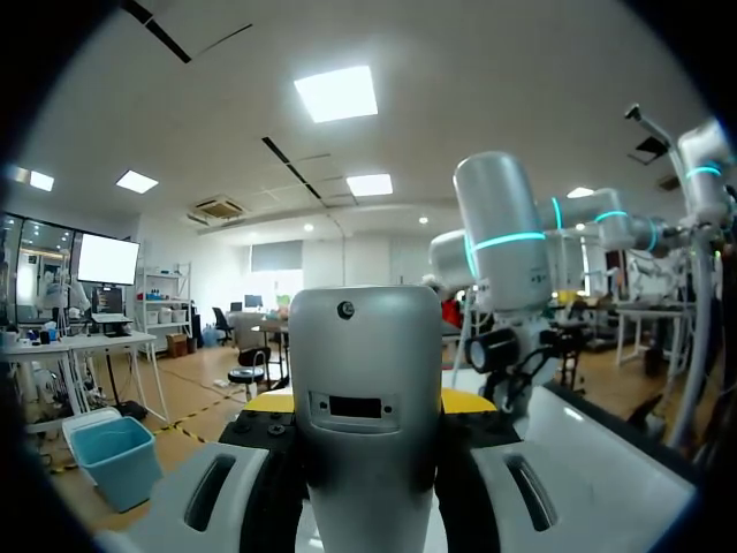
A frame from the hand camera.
Relative to the point at 381,197, the point at 328,249 is further back by 1.29 m.
Of the point at 187,241 and the point at 564,151, the one sitting further away is the point at 187,241.
The segment joining the point at 256,224 and the point at 261,224 has a length of 0.12 m.
